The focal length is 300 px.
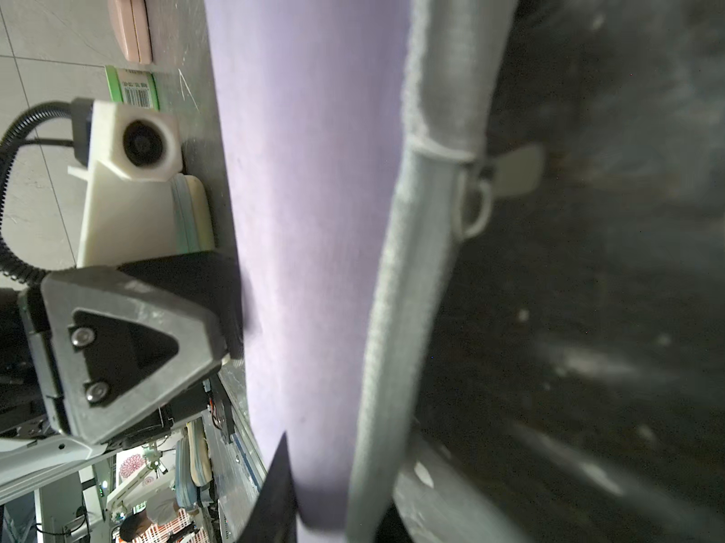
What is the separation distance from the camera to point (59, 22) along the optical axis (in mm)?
470

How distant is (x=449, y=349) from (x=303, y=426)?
0.043 m

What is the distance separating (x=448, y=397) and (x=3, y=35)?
0.800 metres

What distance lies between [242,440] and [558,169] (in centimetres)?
40.8

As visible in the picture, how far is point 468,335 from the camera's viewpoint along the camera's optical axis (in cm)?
8.1

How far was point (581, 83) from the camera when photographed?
53mm

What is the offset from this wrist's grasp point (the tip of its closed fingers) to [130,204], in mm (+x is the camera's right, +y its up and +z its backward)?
(-106, 82, -45)

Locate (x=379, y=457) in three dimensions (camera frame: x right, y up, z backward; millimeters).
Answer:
(3, -37, -66)

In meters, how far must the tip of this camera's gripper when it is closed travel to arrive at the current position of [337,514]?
0.029

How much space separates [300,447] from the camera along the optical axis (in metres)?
0.072

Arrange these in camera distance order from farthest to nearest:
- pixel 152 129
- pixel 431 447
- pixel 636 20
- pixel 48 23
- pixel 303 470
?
pixel 48 23 → pixel 152 129 → pixel 431 447 → pixel 303 470 → pixel 636 20

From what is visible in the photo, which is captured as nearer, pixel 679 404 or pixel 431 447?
pixel 679 404

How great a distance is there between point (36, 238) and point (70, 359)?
645mm

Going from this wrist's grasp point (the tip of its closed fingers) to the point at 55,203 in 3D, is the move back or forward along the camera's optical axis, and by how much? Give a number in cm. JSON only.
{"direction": "forward", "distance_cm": 42.0}

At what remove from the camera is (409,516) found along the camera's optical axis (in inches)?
4.61

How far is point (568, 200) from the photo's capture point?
2.29 inches

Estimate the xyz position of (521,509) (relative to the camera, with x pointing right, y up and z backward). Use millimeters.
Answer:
(38, -54, -79)

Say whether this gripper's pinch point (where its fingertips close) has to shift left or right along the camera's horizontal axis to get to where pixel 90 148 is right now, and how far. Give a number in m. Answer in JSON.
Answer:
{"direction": "left", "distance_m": 0.113}

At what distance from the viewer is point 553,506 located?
0.239 feet

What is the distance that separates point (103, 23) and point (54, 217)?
0.346 metres

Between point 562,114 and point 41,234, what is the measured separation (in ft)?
2.582

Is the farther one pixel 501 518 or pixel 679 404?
pixel 501 518

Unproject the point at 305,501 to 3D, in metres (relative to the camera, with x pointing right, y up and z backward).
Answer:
(-0.014, -0.050, -0.069)

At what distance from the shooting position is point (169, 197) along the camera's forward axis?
155 millimetres

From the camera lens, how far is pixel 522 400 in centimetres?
7.3

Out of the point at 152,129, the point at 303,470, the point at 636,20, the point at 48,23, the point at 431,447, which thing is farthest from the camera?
the point at 48,23

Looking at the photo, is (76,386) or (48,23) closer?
(76,386)
